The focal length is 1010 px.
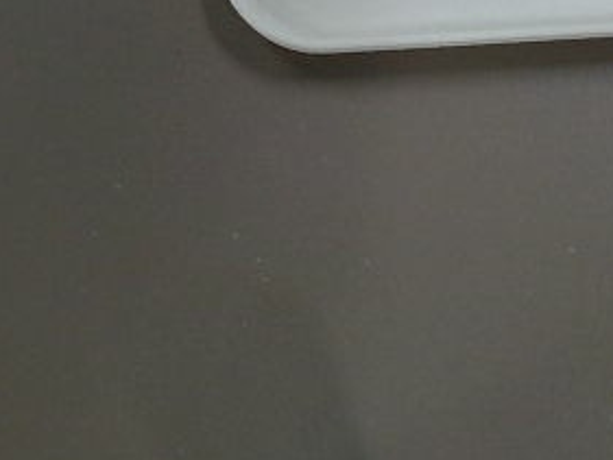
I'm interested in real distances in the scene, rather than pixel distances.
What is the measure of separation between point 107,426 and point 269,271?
0.229ft

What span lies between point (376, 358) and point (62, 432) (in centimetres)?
10.1

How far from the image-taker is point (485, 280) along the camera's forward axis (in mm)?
325

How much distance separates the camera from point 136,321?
0.324m

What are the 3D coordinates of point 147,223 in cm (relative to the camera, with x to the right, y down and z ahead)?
(-5.2, -0.2, 32.9)

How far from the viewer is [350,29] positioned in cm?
33.8

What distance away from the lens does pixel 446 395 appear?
12.57 inches

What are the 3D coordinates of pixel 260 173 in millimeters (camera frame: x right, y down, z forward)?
(-15, -19, 331)

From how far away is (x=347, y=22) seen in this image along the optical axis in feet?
1.111

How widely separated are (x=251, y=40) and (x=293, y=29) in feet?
0.048

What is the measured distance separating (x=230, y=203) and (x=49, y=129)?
6.7 cm

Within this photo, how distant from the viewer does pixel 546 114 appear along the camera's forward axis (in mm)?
334

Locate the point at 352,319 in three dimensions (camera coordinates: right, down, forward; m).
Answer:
(0.014, 0.028, 0.323)

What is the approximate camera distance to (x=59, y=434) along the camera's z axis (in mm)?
318

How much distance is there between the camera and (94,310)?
32.4 centimetres

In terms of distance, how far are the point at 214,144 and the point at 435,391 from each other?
0.347ft

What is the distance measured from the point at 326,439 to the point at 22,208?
123 millimetres

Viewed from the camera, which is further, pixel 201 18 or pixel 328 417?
pixel 201 18

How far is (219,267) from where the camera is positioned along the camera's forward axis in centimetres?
32.6
